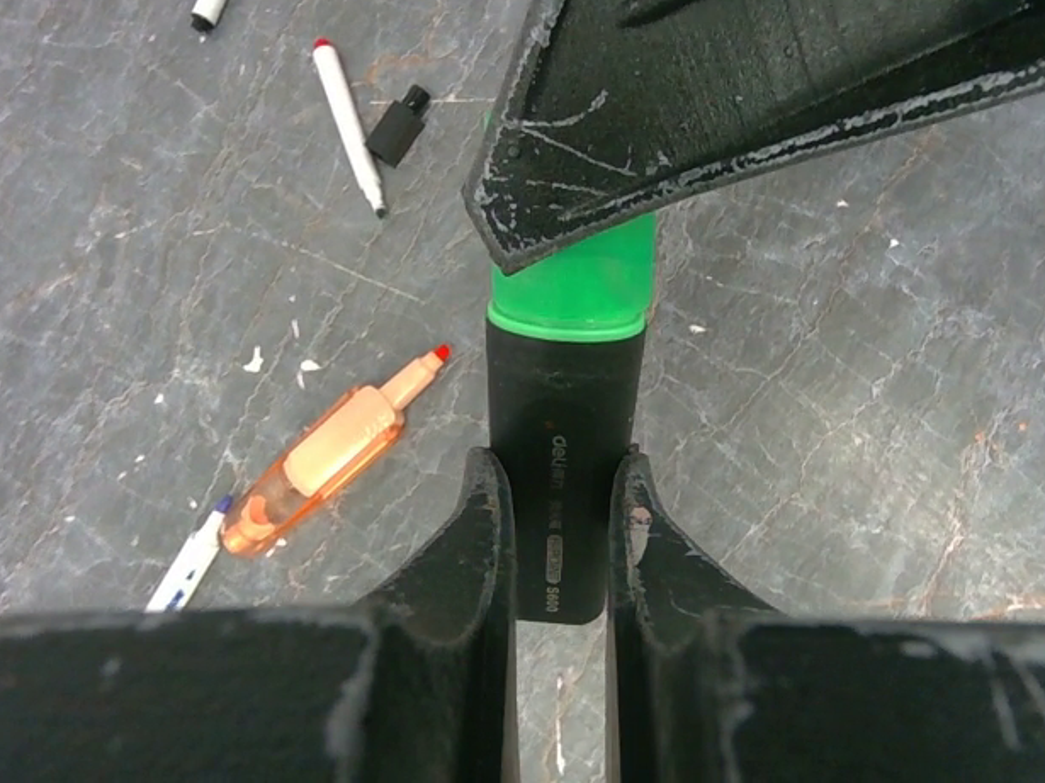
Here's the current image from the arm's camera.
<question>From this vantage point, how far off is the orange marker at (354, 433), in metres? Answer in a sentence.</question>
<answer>The distance from the camera to the orange marker at (354, 433) is 0.284 m.</answer>
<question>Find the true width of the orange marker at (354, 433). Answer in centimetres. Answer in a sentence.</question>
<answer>The orange marker at (354, 433) measures 2.6 cm across.</answer>
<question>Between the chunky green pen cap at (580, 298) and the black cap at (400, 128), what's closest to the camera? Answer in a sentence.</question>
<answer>Comparing the chunky green pen cap at (580, 298) and the black cap at (400, 128), the smaller distance from the camera belongs to the chunky green pen cap.</answer>
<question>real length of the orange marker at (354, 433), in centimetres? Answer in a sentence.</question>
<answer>The real-world length of the orange marker at (354, 433) comes to approximately 11.8 cm.</answer>
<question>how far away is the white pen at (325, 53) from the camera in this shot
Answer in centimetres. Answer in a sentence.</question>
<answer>In camera coordinates, the white pen at (325, 53) has a depth of 31.2 cm.</answer>
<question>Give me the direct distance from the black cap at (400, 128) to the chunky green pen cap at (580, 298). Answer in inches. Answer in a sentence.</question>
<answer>The estimated distance from the chunky green pen cap at (580, 298) to the black cap at (400, 128) is 8.6 in.</answer>
